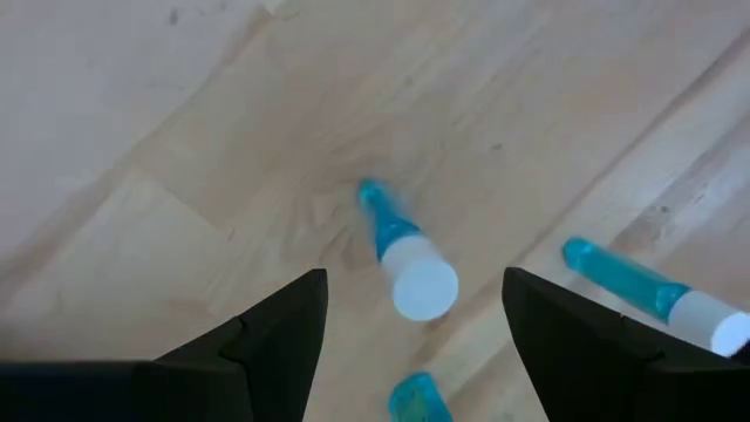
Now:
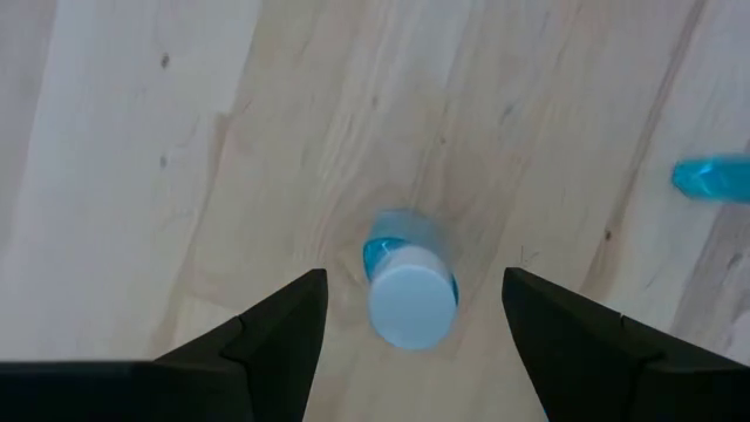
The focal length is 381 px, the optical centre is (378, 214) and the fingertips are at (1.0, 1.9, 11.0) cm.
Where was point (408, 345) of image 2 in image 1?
[416, 318]
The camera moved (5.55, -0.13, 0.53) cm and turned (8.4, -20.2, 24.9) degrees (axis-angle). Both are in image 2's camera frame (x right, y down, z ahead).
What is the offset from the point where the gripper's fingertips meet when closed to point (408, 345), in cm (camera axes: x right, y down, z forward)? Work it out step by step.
Same point in image 1: (416, 318)
Lens distortion: small
Without the rotation = (416, 318) rotated by (-8.4, 20.2, -24.9) degrees = (629, 334)
Disparity in x = 629 - 408 = 221 px
Pixels from centre = 629 - 378 = 251 px
Depth = (focal length · move right - pixels from centre · move ahead) / disparity = (381 · 5.55 - 251 · 0.53) / 221 = (2114.55 - 133.03) / 221 = 1981.52 / 221 = 9.0 cm
Right of the camera = (x - centre x) · depth / focal length = (408 - 378) · 9.0 / 381 = 0.7 cm
Down from the camera = (y - centre y) · depth / focal length = (345 - 214) · 9.0 / 381 = 3.1 cm
From the fingertips = (right, down, depth) - fingertips = (0.7, 3.1, 9.0) - (1.0, 1.9, 11.0) = (-0.3, 1.2, -2.0) cm
Between the fingers? yes
